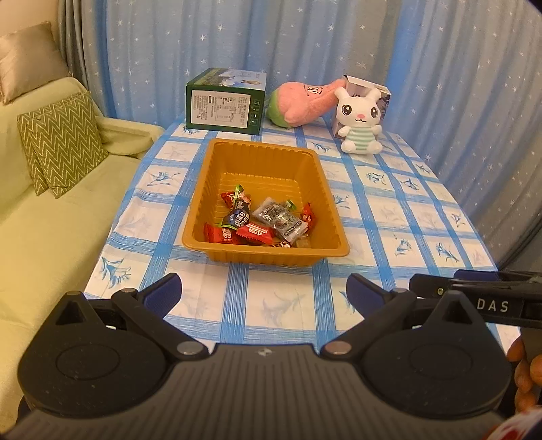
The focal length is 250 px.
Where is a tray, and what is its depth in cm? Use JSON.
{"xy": [283, 173], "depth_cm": 51.4}
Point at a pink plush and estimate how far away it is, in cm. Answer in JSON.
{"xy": [296, 104], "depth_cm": 64.2}
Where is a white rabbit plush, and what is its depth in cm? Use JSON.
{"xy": [358, 113], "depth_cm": 58.9}
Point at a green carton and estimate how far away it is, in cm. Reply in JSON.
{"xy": [224, 100], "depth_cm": 58.7}
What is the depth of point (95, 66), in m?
0.94
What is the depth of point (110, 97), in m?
1.09
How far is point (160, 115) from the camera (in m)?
1.13
